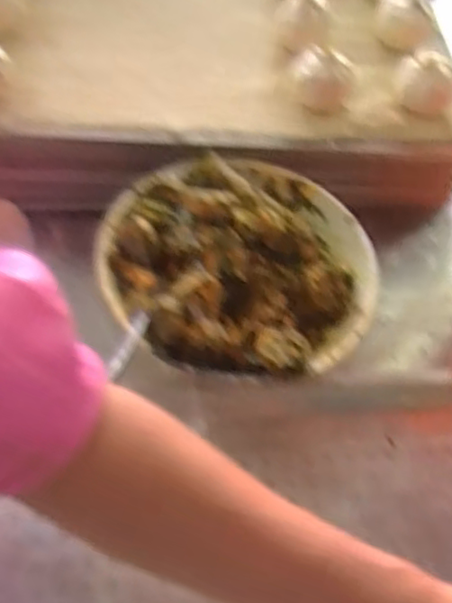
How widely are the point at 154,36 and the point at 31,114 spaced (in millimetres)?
170

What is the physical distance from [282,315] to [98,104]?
0.259 m

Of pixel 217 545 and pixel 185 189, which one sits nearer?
pixel 217 545

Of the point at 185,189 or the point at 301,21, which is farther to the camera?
the point at 301,21

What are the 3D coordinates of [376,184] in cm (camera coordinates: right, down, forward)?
(14.1, -10.9, 60.5)

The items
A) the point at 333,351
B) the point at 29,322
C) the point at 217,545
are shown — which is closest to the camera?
the point at 29,322

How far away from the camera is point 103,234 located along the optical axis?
1.602 ft

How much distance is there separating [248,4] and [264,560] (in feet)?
1.852

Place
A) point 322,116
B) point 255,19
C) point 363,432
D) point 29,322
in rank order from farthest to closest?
point 255,19, point 322,116, point 363,432, point 29,322

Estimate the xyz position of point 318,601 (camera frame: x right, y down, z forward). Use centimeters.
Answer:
(4.2, 13.5, 28.0)

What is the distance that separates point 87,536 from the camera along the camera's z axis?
298 millimetres

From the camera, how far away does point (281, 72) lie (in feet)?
1.928

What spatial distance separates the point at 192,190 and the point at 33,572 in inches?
11.86

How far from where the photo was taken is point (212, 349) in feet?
1.454

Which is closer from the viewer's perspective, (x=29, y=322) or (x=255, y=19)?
(x=29, y=322)

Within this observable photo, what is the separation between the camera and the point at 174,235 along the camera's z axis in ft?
1.576

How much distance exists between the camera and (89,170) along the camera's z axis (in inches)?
21.91

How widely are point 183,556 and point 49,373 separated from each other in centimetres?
10.9

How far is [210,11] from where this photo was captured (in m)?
0.657

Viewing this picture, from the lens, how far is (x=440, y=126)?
586 millimetres

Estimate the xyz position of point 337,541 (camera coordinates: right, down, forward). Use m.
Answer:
(0.051, 0.111, 0.289)

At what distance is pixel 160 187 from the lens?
19.98 inches

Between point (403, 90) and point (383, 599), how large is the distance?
17.47 inches
